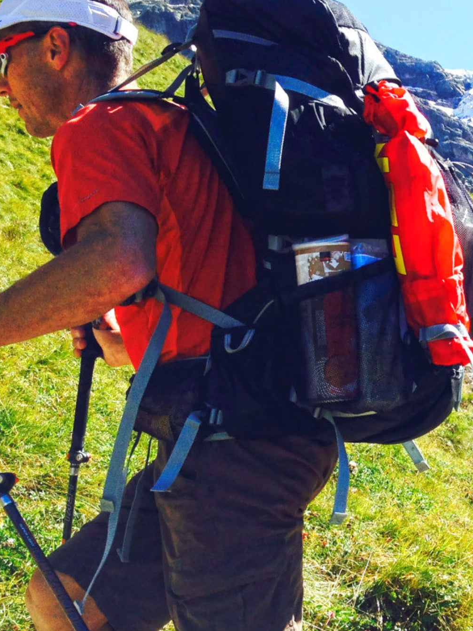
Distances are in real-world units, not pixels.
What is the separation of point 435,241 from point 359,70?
76 centimetres

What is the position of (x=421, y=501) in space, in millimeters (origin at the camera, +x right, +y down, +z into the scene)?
(1788, 1798, 6280)

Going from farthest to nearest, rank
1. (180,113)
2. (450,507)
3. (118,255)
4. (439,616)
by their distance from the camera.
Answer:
1. (450,507)
2. (439,616)
3. (180,113)
4. (118,255)

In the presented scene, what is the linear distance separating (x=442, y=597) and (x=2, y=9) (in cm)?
447

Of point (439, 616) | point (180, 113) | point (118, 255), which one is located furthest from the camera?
point (439, 616)

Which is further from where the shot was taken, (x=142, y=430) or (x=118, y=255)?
(x=142, y=430)

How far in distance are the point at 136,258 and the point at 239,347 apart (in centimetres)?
46

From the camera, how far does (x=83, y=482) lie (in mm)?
4665

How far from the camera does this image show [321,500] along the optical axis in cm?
537

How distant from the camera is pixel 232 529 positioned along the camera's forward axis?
2263 mm

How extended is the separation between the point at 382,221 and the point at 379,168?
0.17 metres

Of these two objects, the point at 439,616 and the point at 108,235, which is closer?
the point at 108,235

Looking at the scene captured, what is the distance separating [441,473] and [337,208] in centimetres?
667

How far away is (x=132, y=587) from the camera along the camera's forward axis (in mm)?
2786

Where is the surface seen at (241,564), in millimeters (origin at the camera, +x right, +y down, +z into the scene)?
(17, 866, 2237)

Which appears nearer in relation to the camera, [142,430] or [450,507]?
[142,430]

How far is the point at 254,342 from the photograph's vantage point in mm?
2198

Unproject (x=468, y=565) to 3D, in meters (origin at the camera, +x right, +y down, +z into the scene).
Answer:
(1.78, 1.92, 4.98)

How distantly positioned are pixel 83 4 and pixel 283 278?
1.34 m

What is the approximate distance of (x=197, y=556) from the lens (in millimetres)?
2257

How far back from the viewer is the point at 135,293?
82.8 inches

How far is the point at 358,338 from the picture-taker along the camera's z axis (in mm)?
2093

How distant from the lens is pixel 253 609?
7.35ft
